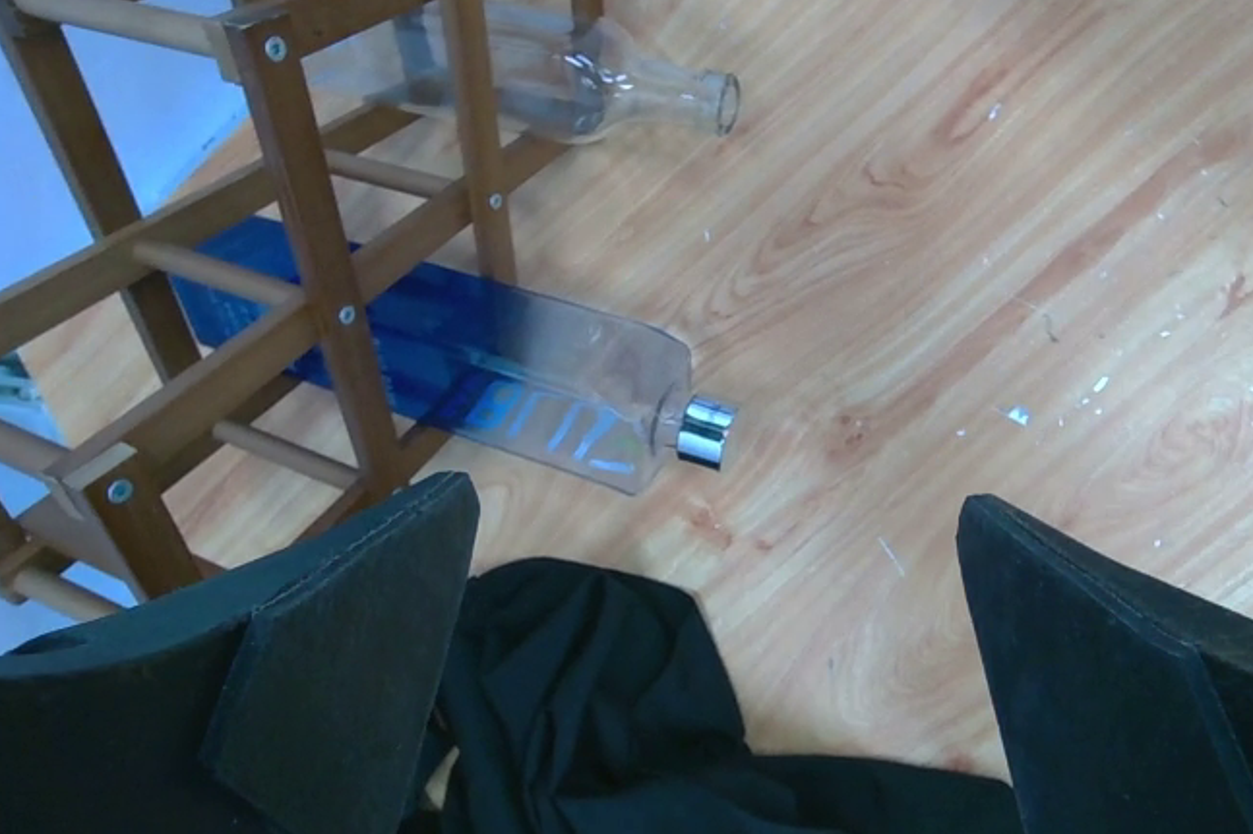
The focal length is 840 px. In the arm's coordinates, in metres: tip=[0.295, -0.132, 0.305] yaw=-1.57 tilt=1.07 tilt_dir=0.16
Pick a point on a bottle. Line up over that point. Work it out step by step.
Bottle: pixel (574, 76)
Where the gripper would land: (877, 526)
Error right in the image ~ -0.132 m
Error up in the image ~ 0.213 m
Image right, in the arm's axes = (cos(yaw), sin(yaw)) = (cos(-1.57), sin(-1.57)) = (0.001, -1.000)
Image up, in the arm's axes = (-sin(yaw), cos(yaw)) = (1.000, 0.001)
Move = error right * image right + error up * image up = -0.132 * (0.001, -1.000) + 0.213 * (1.000, 0.001) = (0.213, 0.132) m
New position = tip + move = (0.295, -0.132) + (0.213, 0.132) = (0.508, 0.000) m
Length of the move = sqrt(0.213**2 + 0.132**2) = 0.251 m
Lined up before moving (within 0.02 m)? 0.251 >= 0.02, so no
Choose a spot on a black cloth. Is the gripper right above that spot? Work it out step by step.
Black cloth: pixel (585, 705)
Where the gripper would land: (877, 526)
Error right in the image ~ -0.130 m
Error up in the image ~ -0.086 m
Image right, in the arm's axes = (cos(yaw), sin(yaw)) = (cos(-1.57), sin(-1.57)) = (0.001, -1.000)
Image up, in the arm's axes = (-sin(yaw), cos(yaw)) = (1.000, 0.001)
Move = error right * image right + error up * image up = -0.130 * (0.001, -1.000) + (-0.086) * (1.000, 0.001) = (-0.086, 0.130) m
New position = tip + move = (0.295, -0.132) + (-0.086, 0.130) = (0.209, -0.002) m
Length of the move = sqrt((-0.086)**2 + 0.130**2) = 0.156 m
Lined up (within 0.02 m)? 0.156 >= 0.02, so no
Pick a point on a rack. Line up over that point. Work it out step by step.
Rack: pixel (101, 525)
Where the gripper would land: (877, 526)
Error right in the image ~ -0.216 m
Error up in the image ~ -0.007 m
Image right, in the arm's axes = (cos(yaw), sin(yaw)) = (cos(-1.57), sin(-1.57)) = (0.001, -1.000)
Image up, in the arm's axes = (-sin(yaw), cos(yaw)) = (1.000, 0.001)
Move = error right * image right + error up * image up = -0.216 * (0.001, -1.000) + (-0.007) * (1.000, 0.001) = (-0.007, 0.216) m
New position = tip + move = (0.295, -0.132) + (-0.007, 0.216) = (0.288, 0.084) m
Length of the move = sqrt((-0.007)**2 + 0.216**2) = 0.216 m
Lined up before moving (within 0.02 m)? 0.216 >= 0.02, so no
